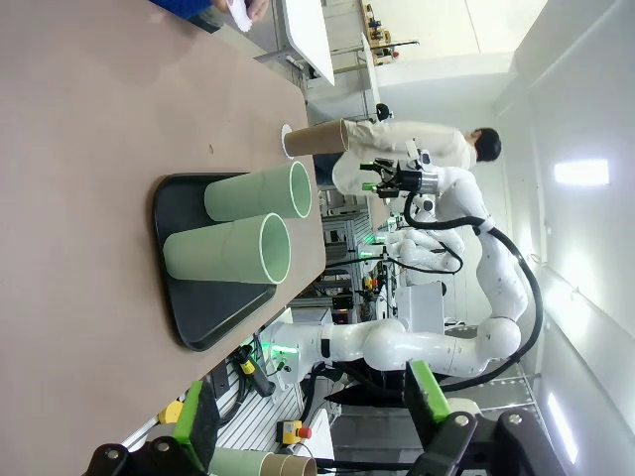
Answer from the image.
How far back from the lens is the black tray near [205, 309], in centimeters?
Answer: Somewhere near 55.9 centimeters.
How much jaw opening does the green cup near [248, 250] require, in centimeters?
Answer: 7.2 centimeters or so.
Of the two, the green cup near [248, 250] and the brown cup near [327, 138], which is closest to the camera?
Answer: the green cup
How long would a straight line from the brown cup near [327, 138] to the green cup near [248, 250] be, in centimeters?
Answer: Just about 56.3 centimeters.
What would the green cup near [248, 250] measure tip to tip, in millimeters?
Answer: About 172 millimeters.
